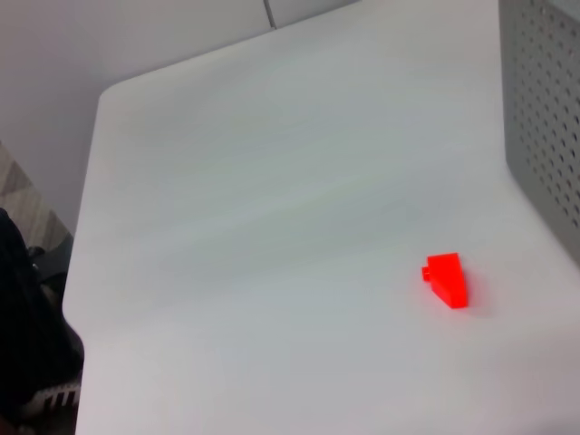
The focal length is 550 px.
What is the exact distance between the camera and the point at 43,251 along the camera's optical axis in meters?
1.74

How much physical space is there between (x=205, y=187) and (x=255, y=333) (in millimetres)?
180

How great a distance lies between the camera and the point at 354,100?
53.3 centimetres

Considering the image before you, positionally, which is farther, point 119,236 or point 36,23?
point 36,23

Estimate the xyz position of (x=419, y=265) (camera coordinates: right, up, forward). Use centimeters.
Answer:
(8.1, -2.9, 35.9)

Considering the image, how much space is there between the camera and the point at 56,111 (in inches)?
29.82

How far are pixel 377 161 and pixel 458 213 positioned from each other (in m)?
0.09

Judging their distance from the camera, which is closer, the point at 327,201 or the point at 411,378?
the point at 411,378

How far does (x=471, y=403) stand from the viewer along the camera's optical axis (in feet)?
0.93

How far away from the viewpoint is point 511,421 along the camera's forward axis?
0.886ft

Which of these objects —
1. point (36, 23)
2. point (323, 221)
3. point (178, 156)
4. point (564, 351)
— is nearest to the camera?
point (564, 351)

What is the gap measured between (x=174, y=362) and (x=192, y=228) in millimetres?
129

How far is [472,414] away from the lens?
0.912ft

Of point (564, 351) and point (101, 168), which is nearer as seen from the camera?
point (564, 351)

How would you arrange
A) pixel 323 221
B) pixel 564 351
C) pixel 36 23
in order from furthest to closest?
1. pixel 36 23
2. pixel 323 221
3. pixel 564 351

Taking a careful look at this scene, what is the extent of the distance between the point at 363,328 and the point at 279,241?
0.351 ft

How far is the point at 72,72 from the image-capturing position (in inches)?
28.36

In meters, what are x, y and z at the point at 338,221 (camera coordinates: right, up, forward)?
(0.032, -0.001, 0.410)

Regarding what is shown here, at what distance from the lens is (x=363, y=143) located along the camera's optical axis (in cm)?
47.5

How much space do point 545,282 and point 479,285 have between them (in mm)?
36

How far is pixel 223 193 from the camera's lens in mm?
475

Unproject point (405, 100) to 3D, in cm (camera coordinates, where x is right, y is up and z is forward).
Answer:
(10.2, 11.1, 50.9)

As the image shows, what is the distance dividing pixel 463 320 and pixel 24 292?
1.13 metres
